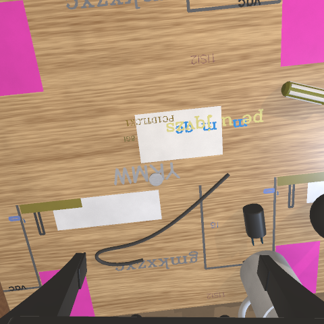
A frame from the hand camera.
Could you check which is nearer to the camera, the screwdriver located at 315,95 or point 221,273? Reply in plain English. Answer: It's the screwdriver located at 315,95.
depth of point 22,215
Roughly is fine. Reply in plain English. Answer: I'd estimate 0.41 meters.
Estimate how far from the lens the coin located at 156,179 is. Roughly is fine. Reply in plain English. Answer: Looks like 0.40 meters.
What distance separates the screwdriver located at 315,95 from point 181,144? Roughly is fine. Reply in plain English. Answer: approx 0.17 meters
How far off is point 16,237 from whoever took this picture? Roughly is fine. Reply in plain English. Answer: Roughly 0.42 meters from the viewpoint.
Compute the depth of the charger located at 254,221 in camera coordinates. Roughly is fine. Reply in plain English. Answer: Close to 0.39 meters.
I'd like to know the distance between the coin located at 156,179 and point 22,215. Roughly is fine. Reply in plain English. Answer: 0.19 meters
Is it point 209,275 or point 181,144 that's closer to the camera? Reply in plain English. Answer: point 181,144
